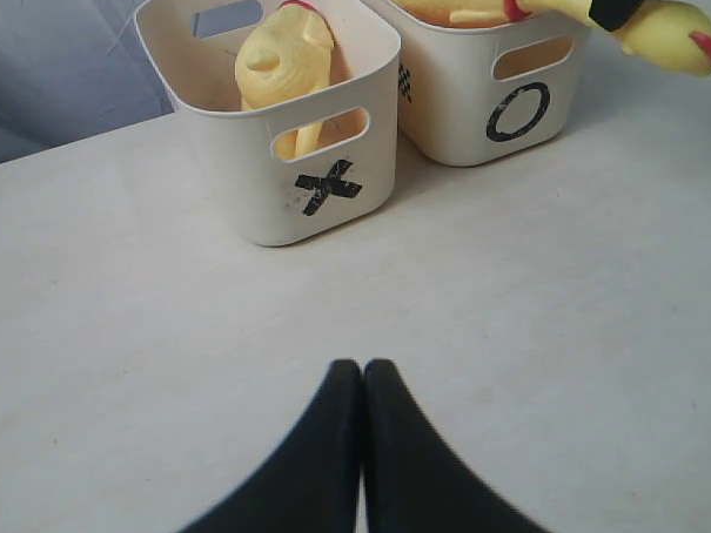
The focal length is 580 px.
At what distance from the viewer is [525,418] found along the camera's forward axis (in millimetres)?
379

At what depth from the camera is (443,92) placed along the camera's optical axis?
1.552 feet

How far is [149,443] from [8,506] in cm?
8.8

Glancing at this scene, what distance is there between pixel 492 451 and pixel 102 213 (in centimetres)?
40.8

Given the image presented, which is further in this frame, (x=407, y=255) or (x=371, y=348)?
(x=407, y=255)

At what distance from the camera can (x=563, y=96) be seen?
52.0cm

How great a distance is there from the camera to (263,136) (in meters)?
0.40

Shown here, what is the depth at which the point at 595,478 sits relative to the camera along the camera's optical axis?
0.35 metres

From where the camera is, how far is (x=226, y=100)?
24.73 inches

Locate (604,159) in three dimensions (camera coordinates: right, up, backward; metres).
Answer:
(0.235, 0.102, -0.545)

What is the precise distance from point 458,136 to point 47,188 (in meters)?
0.41

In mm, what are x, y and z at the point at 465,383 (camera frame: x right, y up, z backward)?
(75, -80, -399)

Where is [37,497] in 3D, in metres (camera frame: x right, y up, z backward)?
(-0.199, -0.144, -0.371)

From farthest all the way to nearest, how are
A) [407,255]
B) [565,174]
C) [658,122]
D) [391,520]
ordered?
[658,122] → [565,174] → [407,255] → [391,520]

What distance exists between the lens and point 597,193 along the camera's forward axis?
51.5cm

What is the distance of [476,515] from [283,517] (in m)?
0.02

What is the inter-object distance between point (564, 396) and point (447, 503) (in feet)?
1.14

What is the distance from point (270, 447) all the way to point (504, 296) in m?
0.20

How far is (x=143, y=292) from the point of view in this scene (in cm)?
47.8

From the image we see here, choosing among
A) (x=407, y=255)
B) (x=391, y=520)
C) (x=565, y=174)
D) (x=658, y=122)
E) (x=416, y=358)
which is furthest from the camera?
(x=658, y=122)

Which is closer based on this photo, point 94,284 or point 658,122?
point 94,284

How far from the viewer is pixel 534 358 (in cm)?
40.7

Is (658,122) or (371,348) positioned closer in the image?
(371,348)
